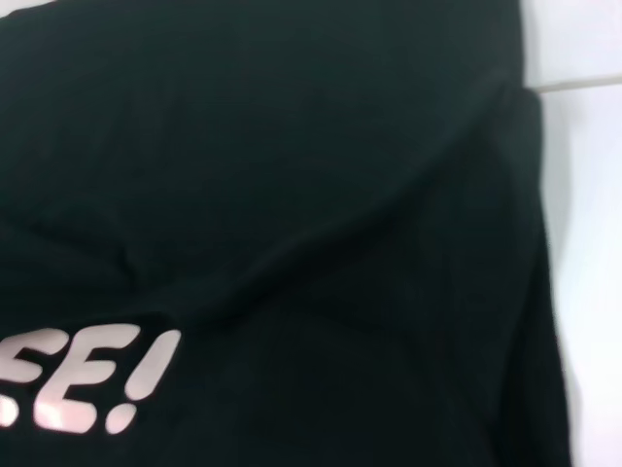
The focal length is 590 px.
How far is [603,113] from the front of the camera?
0.884ft

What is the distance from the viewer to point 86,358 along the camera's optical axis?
0.279m

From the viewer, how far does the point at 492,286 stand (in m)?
0.234

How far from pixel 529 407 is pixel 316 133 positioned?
17.7 centimetres

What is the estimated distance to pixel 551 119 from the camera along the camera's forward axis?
0.278 metres

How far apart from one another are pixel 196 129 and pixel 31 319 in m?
0.139

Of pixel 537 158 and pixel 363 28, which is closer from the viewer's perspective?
pixel 537 158

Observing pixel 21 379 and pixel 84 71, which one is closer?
pixel 21 379

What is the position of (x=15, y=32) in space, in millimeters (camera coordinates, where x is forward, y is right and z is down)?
(513, -261, -175)

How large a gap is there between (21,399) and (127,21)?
301 millimetres

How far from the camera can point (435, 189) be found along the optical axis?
10.60 inches

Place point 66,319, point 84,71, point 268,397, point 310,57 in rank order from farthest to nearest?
1. point 84,71
2. point 310,57
3. point 66,319
4. point 268,397

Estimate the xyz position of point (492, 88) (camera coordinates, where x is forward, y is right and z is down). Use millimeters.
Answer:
(289, 85, -72)

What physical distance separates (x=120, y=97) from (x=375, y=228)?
0.744 ft

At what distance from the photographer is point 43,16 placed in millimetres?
512

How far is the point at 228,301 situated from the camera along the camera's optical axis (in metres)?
0.273

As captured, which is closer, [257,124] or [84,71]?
[257,124]

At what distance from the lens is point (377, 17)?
35.7cm

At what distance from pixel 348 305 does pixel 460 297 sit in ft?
0.152

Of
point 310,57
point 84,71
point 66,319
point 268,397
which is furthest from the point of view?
point 84,71

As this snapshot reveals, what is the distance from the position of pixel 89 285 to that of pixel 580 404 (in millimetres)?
237

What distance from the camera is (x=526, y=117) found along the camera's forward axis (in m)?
0.275

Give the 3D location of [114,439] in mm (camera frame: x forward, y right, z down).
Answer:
(251, -86, 86)
